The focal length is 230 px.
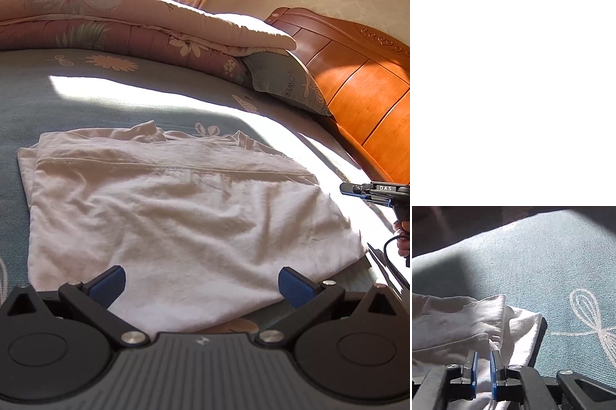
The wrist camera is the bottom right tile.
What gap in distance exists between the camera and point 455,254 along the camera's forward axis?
381 mm

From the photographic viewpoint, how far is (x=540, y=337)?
0.672ft

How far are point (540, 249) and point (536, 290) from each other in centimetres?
8.0

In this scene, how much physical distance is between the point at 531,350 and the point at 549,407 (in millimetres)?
126

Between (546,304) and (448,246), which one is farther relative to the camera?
(448,246)

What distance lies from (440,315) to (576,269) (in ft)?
0.545

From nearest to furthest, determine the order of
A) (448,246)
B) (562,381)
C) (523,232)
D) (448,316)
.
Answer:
(562,381), (448,316), (523,232), (448,246)

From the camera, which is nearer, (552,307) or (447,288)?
(552,307)

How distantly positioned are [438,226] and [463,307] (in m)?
0.369

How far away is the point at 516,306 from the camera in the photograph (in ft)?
0.786

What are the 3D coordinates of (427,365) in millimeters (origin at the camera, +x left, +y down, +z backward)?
(82, 57, -208)

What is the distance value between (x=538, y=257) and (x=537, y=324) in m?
0.110

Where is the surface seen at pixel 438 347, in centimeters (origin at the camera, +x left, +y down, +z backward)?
(7.6, 4.0, -22.4)

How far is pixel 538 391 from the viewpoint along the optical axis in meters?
0.080

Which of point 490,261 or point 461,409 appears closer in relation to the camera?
point 461,409

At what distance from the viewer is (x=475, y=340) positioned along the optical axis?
0.215 metres

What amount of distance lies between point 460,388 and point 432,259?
35.0cm

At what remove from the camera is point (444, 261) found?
14.79 inches

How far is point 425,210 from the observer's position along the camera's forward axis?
71.3cm

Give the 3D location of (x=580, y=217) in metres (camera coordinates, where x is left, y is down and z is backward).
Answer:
(-0.106, -0.136, -0.327)

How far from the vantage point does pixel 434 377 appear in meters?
0.087

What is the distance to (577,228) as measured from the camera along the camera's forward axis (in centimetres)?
30.9

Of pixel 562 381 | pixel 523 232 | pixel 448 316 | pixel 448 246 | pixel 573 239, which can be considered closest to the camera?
pixel 562 381
